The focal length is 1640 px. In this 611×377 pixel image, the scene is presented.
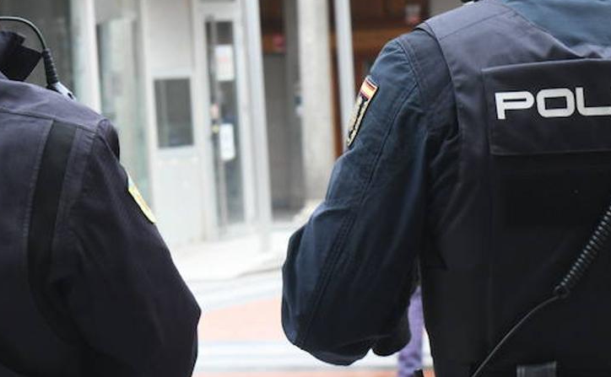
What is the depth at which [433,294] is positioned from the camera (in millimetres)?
2814

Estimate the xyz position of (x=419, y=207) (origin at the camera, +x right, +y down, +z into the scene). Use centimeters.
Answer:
(19, 3, 274)

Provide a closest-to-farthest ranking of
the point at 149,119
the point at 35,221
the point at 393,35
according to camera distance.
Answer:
the point at 35,221 → the point at 149,119 → the point at 393,35

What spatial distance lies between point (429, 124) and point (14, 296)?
0.75 m

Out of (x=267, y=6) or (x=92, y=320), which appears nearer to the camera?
(x=92, y=320)

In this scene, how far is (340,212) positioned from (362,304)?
0.16 m

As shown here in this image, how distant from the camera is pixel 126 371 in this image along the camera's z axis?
265 cm

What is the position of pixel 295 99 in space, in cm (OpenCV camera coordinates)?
(-15, -136, 2489)

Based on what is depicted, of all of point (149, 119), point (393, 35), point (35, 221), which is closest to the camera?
point (35, 221)

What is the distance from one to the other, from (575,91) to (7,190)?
957mm

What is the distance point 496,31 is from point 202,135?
15.6 metres

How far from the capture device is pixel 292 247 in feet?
9.34

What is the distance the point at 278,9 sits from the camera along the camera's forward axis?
1011 inches

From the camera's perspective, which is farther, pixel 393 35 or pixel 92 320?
pixel 393 35

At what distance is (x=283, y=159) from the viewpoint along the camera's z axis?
83.5ft

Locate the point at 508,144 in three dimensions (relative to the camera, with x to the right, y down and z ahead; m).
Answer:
(0.34, -0.07, 2.73)

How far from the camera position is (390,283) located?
276 centimetres

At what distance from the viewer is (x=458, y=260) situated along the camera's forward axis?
275 centimetres

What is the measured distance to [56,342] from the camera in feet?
8.38

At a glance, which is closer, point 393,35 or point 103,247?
point 103,247

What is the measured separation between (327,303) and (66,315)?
0.46 m

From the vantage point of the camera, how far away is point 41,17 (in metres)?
17.0

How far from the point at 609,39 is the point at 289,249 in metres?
0.66
